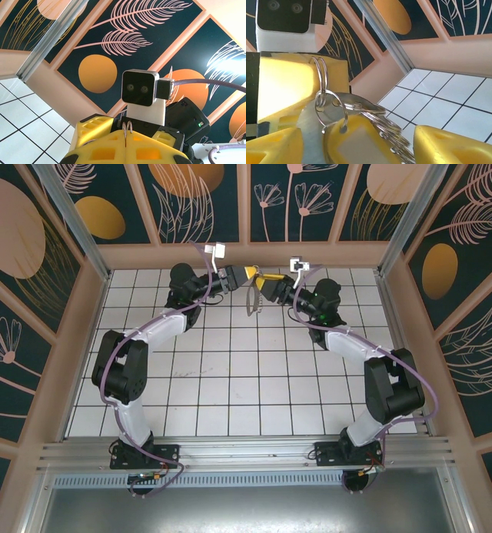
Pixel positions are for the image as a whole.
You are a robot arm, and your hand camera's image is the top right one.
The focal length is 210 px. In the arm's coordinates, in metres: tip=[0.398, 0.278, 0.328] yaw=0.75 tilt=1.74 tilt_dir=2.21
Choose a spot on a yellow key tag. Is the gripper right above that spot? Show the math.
Yellow key tag: at (361, 149)
Where the gripper would land: (357, 137)
Offset right in the image ~ -0.001 m
Offset up in the image ~ -0.004 m
Image right, in the arm's axes = (cos(yaw), sin(yaw)) = (cos(0.75), sin(0.75)) = (0.732, 0.682)
Image up, in the arm's axes = (-sin(yaw), cos(yaw)) = (-0.682, 0.732)
Move = offset right * image right + offset up * image up = -0.001 * (0.732, 0.682) + (-0.004) * (-0.682, 0.732) = (0.002, -0.004) m
New position = tip + move = (0.398, 0.278) + (0.002, -0.004) = (0.400, 0.274) m
Length of the move = sqrt(0.002**2 + (-0.004)**2) = 0.004 m
Lined up (within 0.02 m)? 0.004 < 0.02, so yes
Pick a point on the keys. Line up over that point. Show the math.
Keys: at (383, 122)
Where the gripper would land: (357, 137)
Offset right in the image ~ 0.013 m
Offset up in the image ~ 0.005 m
Image right, in the arm's axes = (cos(yaw), sin(yaw)) = (cos(0.75), sin(0.75)) = (0.732, 0.682)
Image up, in the arm's axes = (-sin(yaw), cos(yaw)) = (-0.682, 0.732)
Move = offset right * image right + offset up * image up = 0.013 * (0.732, 0.682) + 0.005 * (-0.682, 0.732) = (0.006, 0.013) m
New position = tip + move = (0.398, 0.278) + (0.006, 0.013) = (0.404, 0.291) m
Length of the move = sqrt(0.006**2 + 0.013**2) = 0.014 m
Lined up already (within 0.02 m)? 0.014 < 0.02, so yes
